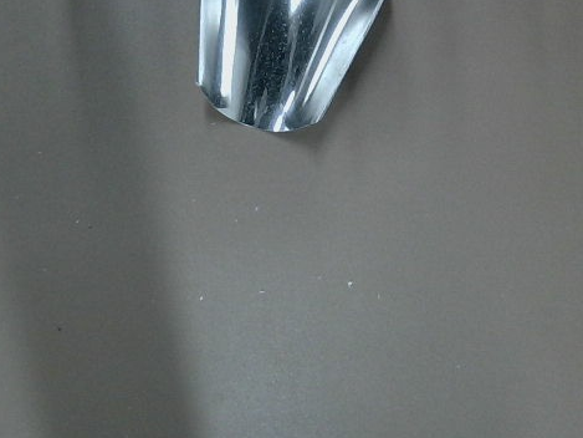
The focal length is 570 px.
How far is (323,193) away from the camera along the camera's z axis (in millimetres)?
328

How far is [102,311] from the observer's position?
329 millimetres

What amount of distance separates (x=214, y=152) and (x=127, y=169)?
0.050 metres

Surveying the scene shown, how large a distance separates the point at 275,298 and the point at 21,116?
0.175m

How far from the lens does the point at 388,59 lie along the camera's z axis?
1.051 ft

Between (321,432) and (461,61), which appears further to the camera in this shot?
(321,432)

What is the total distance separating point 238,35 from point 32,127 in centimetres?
12.6

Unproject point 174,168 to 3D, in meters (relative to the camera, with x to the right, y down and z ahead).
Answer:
(-0.066, -0.028, 0.321)

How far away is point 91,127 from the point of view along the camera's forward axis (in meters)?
0.315

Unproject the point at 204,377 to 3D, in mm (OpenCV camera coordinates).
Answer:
(-51, 92, 337)

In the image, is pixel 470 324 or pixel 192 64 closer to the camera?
pixel 192 64

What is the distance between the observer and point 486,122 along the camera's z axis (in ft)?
1.077

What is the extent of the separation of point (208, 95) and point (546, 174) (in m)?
0.197

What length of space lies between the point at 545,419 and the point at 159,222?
255mm

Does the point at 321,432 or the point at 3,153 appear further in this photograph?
the point at 321,432

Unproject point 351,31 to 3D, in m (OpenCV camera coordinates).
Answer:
(0.030, -0.096, 0.291)

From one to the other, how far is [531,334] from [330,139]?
6.47 inches

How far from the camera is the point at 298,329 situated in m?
0.337

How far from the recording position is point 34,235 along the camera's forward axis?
0.321m

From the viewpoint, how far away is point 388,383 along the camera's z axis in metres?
0.345

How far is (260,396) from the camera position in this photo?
1.118 ft
